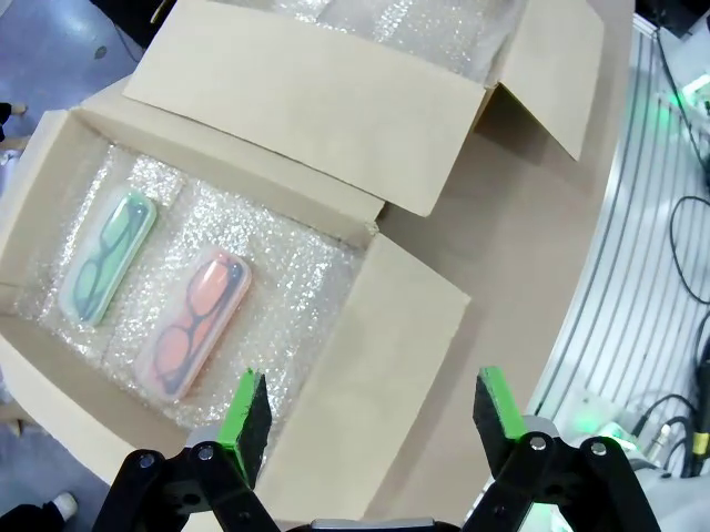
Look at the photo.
[request] From the camera, how far is the spot at (581, 335)? [m] Format: JSON
[reply] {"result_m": 0.519}
[request] Measure the straight-line distance from the spot at (133, 392) to the spot at (569, 38). [m] Format: JSON
[reply] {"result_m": 0.615}
[request] Estimate how far from the lens the spot at (371, 67) is. [m] Format: JSON
[reply] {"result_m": 0.330}
[request] Work out whether the spot at (333, 423) or the spot at (569, 38) is the more distant one. Format: JSON
[reply] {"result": "spot at (569, 38)"}
[request] If I'm looking through this camera, how far away is the spot at (544, 162)? [m] Format: JSON
[reply] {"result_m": 0.413}
[request] Check whether the spot at (625, 129) lies at a greater depth than the spot at (133, 392). Format: JSON
[reply] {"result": true}
[request] Please estimate how far the spot at (544, 162) lies from the spot at (333, 423). [m] Format: JSON
[reply] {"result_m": 0.357}
